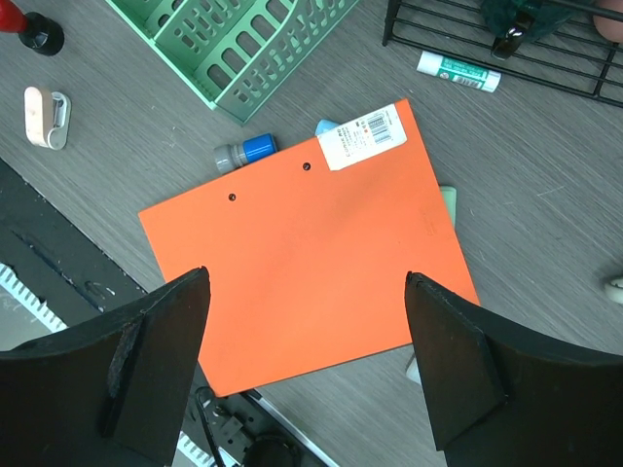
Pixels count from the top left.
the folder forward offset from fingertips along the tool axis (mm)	162
